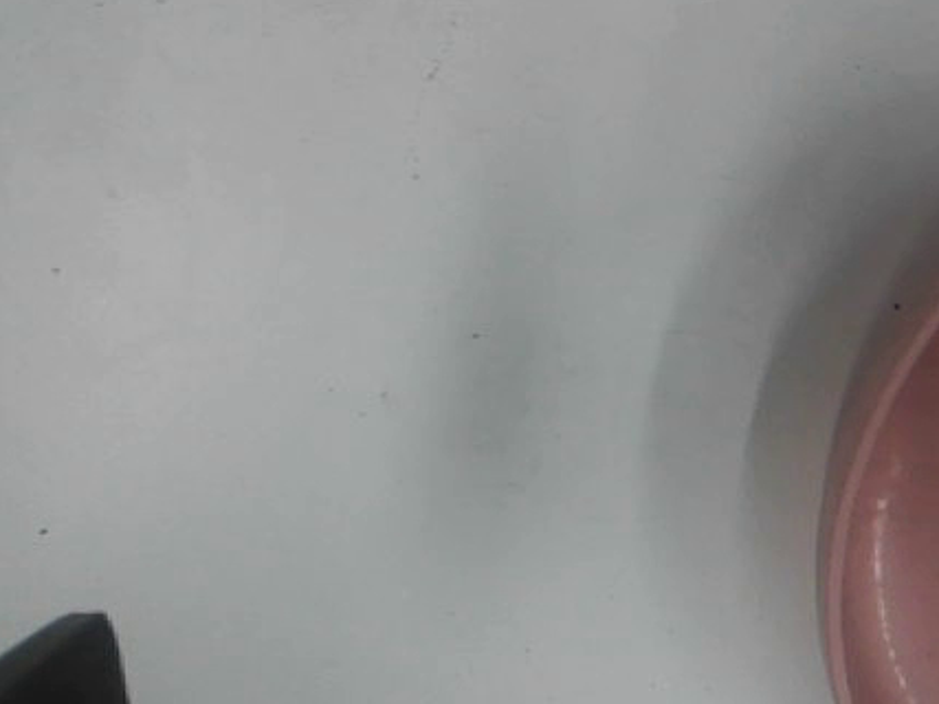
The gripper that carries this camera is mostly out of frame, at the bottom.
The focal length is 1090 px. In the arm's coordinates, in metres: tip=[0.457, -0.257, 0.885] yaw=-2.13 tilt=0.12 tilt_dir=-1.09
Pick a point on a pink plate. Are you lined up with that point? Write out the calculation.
Pink plate: pixel (922, 562)
Going straight down, the gripper lands at: (478, 372)
Offset right in the image ≈ 0.104 m
Offset up in the image ≈ -0.044 m
Image right, in the arm's axes = (cos(yaw), sin(yaw)) = (cos(-2.13), sin(-2.13)) = (-0.531, -0.848)
Image up, in the arm's axes = (-sin(yaw), cos(yaw)) = (0.848, -0.531)
Move = offset right * image right + offset up * image up = 0.104 * (-0.531, -0.848) + (-0.044) * (0.848, -0.531) = (-0.093, -0.065) m
New position = tip + move = (0.457, -0.257) + (-0.093, -0.065) = (0.364, -0.322) m
Distance to move = sqrt((-0.093)^2 + (-0.065)^2) = 0.113 m
Lined up (within 0.02 m)? 0.113 >= 0.02, so no
